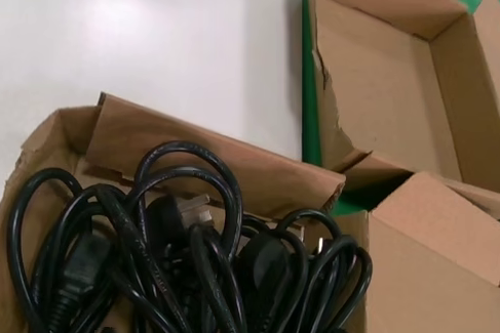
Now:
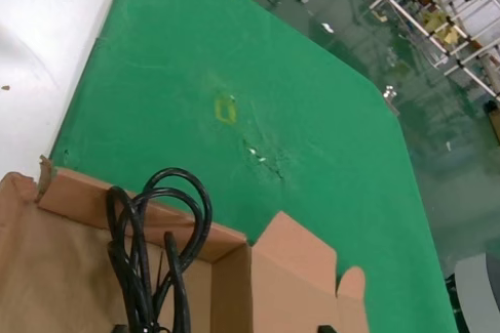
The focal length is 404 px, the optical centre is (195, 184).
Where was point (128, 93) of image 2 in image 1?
out of view
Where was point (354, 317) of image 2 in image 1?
out of view
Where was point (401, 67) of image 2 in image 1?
out of view
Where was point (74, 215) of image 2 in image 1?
out of view
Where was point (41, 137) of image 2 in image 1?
out of view
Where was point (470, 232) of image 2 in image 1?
out of view
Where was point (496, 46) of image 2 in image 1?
out of view
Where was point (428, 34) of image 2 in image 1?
out of view
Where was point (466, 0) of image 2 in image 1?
out of view
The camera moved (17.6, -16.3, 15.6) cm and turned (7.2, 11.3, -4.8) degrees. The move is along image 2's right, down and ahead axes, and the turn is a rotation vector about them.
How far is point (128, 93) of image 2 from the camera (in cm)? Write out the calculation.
Match in image 1: out of view, so can't triangulate
Depth: about 43.1 cm
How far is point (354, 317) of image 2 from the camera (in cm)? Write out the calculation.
Match in image 1: out of view, so can't triangulate
Depth: about 46.8 cm
